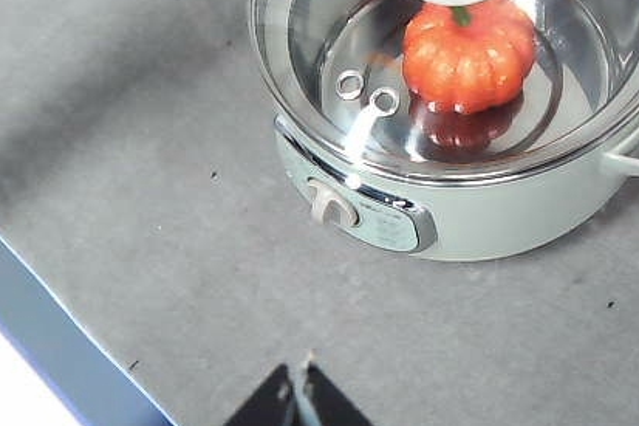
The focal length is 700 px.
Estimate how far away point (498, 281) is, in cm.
47.4
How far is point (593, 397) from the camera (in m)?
0.436
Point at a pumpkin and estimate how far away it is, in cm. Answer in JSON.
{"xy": [469, 51], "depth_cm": 41.6}
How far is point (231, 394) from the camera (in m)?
0.483
